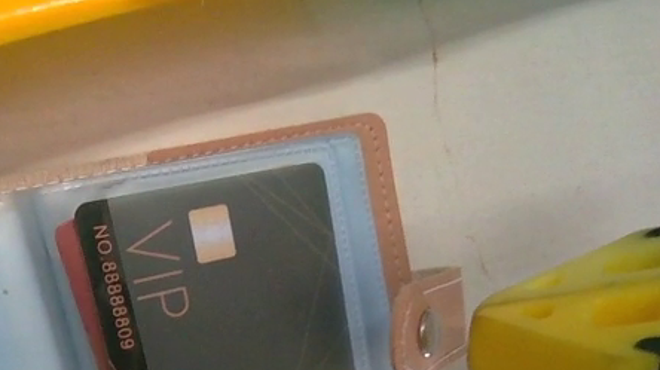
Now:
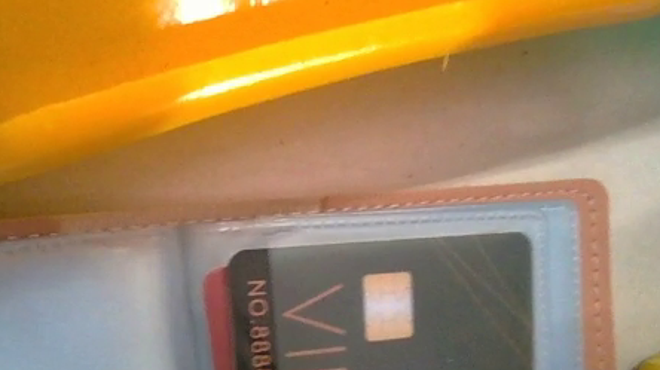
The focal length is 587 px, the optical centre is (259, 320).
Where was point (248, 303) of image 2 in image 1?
[96, 245]
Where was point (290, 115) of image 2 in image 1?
[108, 86]
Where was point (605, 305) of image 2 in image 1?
[393, 214]
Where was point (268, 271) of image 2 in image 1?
[108, 217]
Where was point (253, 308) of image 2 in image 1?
[100, 248]
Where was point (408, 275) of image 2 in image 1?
[224, 207]
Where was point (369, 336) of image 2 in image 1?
[200, 259]
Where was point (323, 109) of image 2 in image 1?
[135, 78]
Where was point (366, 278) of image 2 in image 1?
[190, 213]
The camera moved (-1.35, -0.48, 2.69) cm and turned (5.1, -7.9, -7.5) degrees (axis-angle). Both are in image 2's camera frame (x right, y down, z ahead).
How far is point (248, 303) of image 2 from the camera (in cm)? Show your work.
Match in image 1: (96, 245)
Lens distortion: small
With the camera's turn undone = (96, 245) rotated by (-5.1, 7.9, 7.5) degrees = (189, 284)
Shift in x = 189 - 248 = -59 px
Pixels from centre = 189 - 259 = -70 px
Depth = (focal length × move right - pixels from centre × move ahead) / shift = (587 × (-1.35) - (-70) × 2.69) / (-59) = (-792.45 - (-188.3)) / (-59) = -604.15 / (-59) = 10.2 cm
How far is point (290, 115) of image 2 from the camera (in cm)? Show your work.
Match in image 1: (108, 86)
Lens distortion: small
With the camera's turn undone = (108, 86) rotated by (-5.1, 7.9, 7.5) degrees = (222, 137)
Shift in x = 222 - 290 = -68 px
Pixels from centre = 222 - 259 = -37 px
Depth = (focal length × move right - pixels from centre × move ahead) / shift = (587 × (-1.35) - (-37) × 2.69) / (-68) = (-792.45 - (-99.53)) / (-68) = -692.92 / (-68) = 10.2 cm
